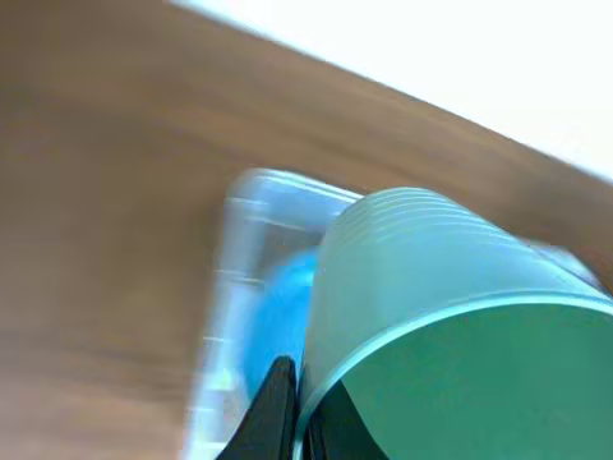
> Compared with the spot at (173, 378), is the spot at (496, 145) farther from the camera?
Yes.
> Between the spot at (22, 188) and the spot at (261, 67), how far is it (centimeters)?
28.2 cm.
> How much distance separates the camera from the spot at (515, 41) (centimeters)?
44.2 cm.
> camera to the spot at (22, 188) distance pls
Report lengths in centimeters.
38.9 cm.
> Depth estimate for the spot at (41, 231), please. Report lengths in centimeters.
39.1 cm.
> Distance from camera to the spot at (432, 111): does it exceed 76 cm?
No.
